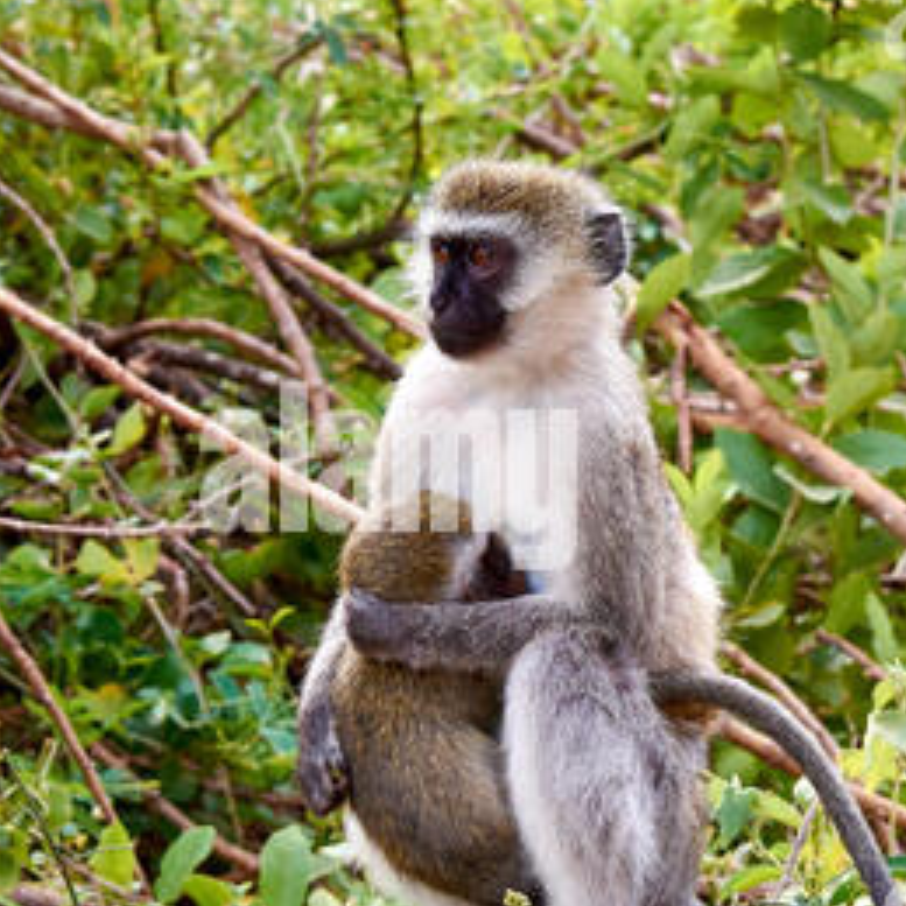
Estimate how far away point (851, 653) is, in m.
6.129
